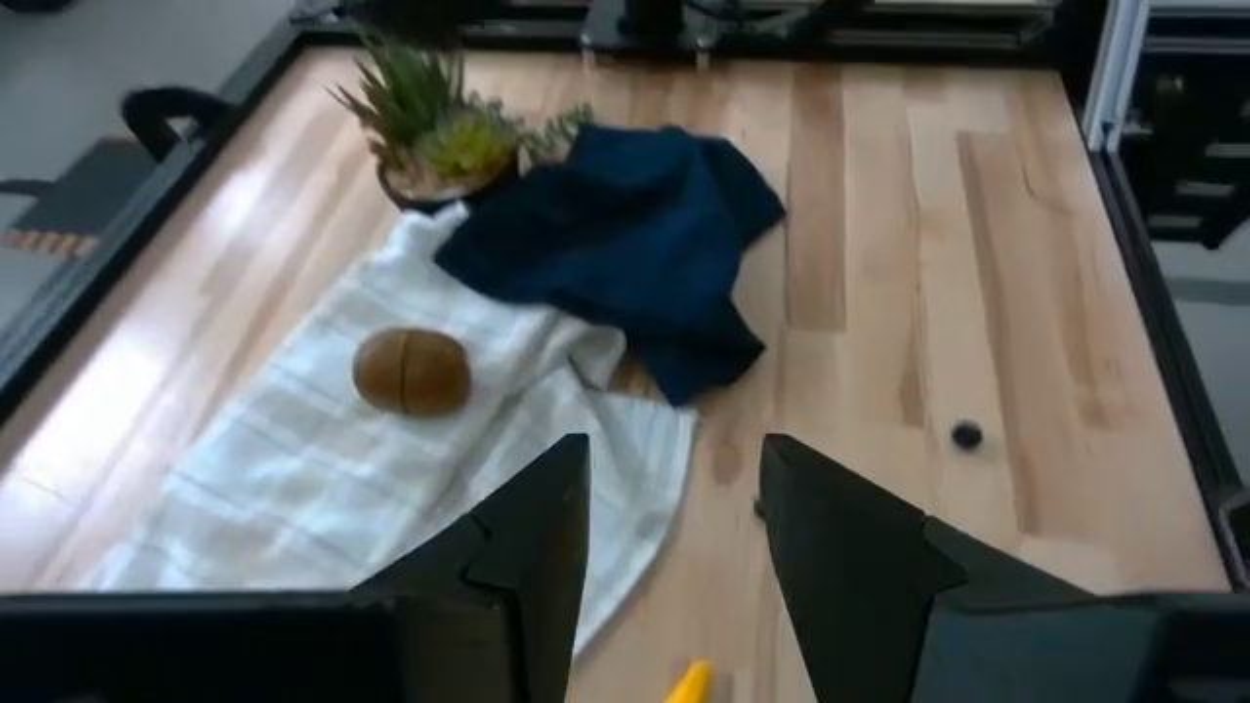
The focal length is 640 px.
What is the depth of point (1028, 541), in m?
0.329
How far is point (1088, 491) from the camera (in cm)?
34.2
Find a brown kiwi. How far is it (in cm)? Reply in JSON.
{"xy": [411, 368], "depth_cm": 35.9}
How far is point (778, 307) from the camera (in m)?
0.427
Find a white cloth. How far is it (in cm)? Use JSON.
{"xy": [319, 481], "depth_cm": 35.5}
